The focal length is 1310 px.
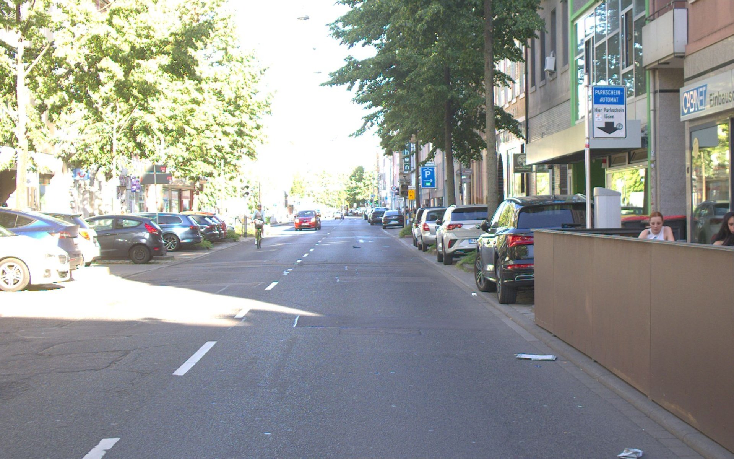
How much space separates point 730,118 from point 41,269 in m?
13.0

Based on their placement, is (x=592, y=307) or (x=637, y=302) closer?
(x=637, y=302)

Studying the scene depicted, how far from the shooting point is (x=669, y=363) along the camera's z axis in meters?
9.70

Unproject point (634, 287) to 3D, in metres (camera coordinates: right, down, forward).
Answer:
(2.32, 0.54, 11.23)

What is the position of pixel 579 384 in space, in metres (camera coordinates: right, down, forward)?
(1.89, 1.39, 11.52)

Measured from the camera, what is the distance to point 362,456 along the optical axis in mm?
7967

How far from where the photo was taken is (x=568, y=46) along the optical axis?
41538 mm

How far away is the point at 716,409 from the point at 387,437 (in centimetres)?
216

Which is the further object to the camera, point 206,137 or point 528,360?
point 206,137

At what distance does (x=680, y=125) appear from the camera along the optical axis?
2794 centimetres

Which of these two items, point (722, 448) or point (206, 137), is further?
point (206, 137)

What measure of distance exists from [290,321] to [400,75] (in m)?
25.0

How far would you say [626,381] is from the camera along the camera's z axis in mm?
11410

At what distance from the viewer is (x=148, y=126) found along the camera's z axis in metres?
42.6

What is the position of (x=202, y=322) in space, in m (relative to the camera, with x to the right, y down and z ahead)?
(-2.10, 1.25, 16.97)

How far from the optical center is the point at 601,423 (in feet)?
30.7

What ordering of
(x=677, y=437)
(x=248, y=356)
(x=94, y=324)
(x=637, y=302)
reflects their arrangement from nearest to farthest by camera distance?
(x=677, y=437)
(x=637, y=302)
(x=248, y=356)
(x=94, y=324)

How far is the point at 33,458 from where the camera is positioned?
780cm

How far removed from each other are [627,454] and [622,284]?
363cm

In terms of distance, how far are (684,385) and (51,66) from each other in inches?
970

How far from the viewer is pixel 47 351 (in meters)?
14.1

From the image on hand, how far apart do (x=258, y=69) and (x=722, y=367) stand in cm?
5363

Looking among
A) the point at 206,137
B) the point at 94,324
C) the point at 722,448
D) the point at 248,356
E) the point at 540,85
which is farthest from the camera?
the point at 206,137
